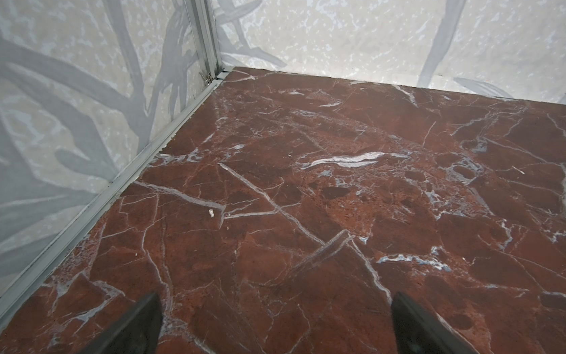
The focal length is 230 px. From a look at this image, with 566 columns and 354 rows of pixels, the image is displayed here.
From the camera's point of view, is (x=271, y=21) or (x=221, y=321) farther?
(x=271, y=21)

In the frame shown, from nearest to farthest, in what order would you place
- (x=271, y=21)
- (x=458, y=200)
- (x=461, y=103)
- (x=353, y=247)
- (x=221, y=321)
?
(x=221, y=321)
(x=353, y=247)
(x=458, y=200)
(x=461, y=103)
(x=271, y=21)

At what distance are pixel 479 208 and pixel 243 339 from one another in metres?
0.232

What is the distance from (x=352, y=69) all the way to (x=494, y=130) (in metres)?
0.225

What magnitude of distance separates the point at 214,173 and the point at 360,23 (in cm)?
32.2

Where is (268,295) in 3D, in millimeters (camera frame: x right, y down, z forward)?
(-10, 81, 166)

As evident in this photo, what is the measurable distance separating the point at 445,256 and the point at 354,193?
0.281 ft

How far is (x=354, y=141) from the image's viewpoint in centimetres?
28.0

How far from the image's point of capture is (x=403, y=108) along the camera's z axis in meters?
0.328

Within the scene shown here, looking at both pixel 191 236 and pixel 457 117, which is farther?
pixel 457 117

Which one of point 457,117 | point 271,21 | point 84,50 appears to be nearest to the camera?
point 84,50

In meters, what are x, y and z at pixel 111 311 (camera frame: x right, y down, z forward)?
(-0.122, 0.089, 0.159)

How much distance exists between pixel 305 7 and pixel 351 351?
42.2 centimetres

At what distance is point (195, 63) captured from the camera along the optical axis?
0.427 metres

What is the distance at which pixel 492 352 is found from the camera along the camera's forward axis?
14.6 cm

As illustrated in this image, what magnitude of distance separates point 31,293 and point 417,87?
1.756ft

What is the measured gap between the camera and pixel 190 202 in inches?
8.71

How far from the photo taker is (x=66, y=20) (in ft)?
0.744

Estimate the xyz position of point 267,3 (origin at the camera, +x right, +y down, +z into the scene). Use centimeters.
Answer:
(-2.6, -26.8, 37.6)

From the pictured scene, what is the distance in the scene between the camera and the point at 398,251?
0.189 meters

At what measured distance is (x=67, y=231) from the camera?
0.252m

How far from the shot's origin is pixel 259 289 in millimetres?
169

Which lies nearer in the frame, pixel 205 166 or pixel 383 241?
pixel 383 241
